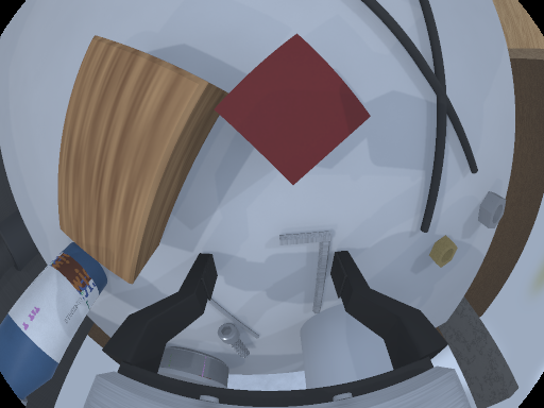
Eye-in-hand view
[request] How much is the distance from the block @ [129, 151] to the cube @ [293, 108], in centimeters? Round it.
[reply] 5 centimeters
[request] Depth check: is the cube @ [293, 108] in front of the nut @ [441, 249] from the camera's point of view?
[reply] yes
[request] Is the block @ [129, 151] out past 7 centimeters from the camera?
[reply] no
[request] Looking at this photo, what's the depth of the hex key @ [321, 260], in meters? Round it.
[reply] 0.10 meters
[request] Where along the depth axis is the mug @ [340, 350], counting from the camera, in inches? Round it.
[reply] 4 inches
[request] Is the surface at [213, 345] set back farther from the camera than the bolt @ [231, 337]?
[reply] yes
